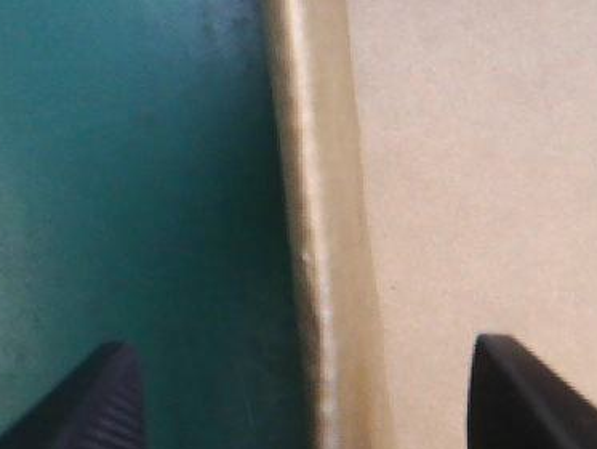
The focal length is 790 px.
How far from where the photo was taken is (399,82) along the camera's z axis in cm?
20.5

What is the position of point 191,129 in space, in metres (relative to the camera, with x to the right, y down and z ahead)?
(-0.028, -0.025, 0.205)

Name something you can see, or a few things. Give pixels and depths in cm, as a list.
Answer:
- tray floor [562, 132]: 20.9 cm

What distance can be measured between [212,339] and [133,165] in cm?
5.1

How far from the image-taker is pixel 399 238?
21.2cm

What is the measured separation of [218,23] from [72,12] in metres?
0.037

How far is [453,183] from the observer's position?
0.210 m

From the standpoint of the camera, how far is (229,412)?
218 mm

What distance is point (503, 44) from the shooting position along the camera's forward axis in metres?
0.205

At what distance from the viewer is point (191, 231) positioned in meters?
0.210

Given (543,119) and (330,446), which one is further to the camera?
(543,119)

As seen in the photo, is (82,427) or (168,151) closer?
(82,427)

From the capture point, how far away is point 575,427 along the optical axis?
0.090 metres

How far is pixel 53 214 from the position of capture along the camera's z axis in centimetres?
20.7

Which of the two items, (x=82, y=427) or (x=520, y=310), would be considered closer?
(x=82, y=427)

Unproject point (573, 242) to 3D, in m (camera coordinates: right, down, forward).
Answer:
(0.074, 0.005, 0.214)

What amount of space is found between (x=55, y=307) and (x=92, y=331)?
0.012 metres

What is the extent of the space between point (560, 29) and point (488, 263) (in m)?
0.064
